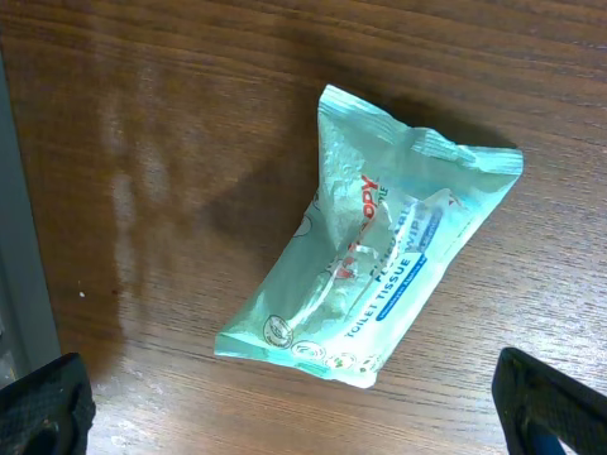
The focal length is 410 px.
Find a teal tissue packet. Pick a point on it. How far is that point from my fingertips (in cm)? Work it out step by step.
Where the fingertips would meet: pixel (290, 373), depth ≈ 9.5 cm
Teal tissue packet: pixel (376, 272), depth ≈ 14.8 cm
Ahead = object depth - fingertip depth = 14.8 - 9.5 = 5.3 cm
Right of the fingertips ≈ 3.0 cm
Down from the fingertips ≈ -1.8 cm
Total distance = √(ahead² + right² + down²) = √(5.3² + 3.0² + (-1.8)²) = 6.4 cm
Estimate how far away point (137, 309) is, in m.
0.235
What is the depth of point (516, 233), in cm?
17.9
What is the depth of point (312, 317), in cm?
16.0
